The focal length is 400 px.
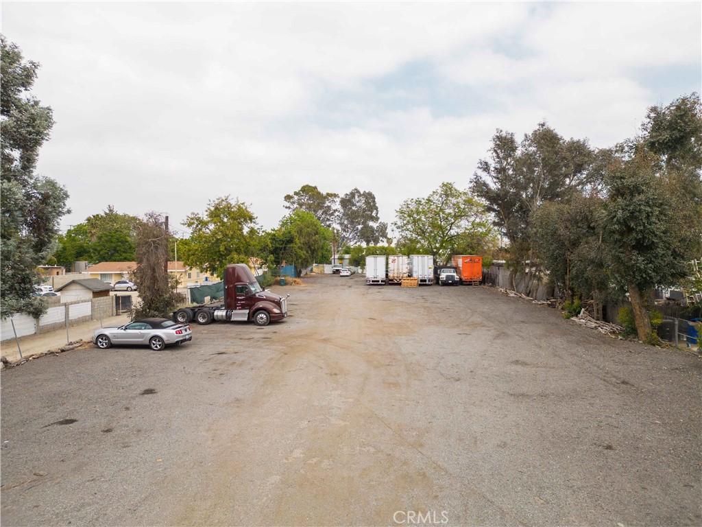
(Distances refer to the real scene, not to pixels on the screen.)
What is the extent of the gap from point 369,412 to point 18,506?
5.67m

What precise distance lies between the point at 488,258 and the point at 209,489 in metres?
43.9

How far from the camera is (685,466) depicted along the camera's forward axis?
6.13 meters

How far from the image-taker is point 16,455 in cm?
678

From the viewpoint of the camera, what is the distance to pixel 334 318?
2266 centimetres

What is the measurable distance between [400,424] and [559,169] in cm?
3661

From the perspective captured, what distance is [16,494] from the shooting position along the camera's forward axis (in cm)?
557

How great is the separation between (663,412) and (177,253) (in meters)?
34.6

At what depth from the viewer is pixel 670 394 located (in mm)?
9438

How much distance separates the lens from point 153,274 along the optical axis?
19547 mm

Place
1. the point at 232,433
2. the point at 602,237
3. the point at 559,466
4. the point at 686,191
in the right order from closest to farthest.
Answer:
the point at 559,466 < the point at 232,433 < the point at 602,237 < the point at 686,191

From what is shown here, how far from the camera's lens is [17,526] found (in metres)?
4.81

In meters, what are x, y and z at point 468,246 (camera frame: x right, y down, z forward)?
(14.83, -2.12, 51.03)

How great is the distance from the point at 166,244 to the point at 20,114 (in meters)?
10.2

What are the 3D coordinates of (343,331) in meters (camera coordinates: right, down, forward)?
(-0.33, 3.09, 18.55)

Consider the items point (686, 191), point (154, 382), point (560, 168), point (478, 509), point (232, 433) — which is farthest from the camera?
point (560, 168)

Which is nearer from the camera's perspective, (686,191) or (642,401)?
(642,401)

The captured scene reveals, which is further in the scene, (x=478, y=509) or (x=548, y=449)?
(x=548, y=449)

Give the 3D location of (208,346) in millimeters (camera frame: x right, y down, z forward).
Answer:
(-5594, 3248, 15914)

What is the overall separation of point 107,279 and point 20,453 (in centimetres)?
5822

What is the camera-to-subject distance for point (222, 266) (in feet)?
103

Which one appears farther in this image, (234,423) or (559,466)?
(234,423)

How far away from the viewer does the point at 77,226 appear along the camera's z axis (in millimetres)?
74312
